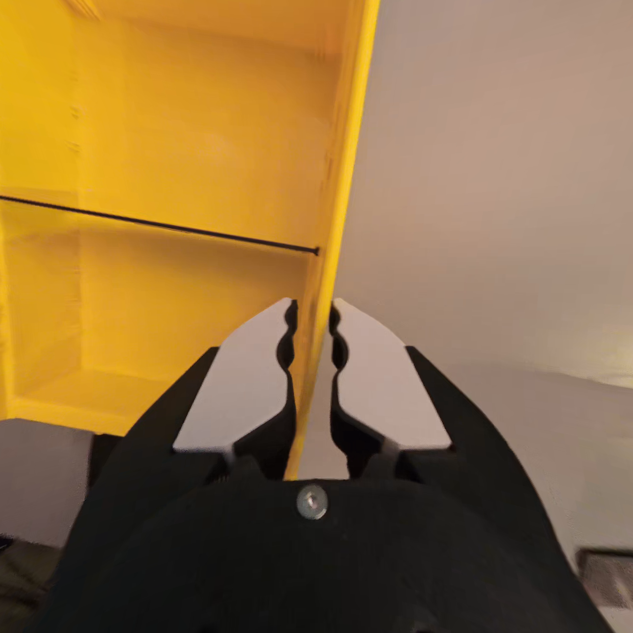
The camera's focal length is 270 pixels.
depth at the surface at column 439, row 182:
194 mm
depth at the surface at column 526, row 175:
191 mm
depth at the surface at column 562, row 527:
249 mm
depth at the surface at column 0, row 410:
177 mm
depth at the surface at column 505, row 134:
186 mm
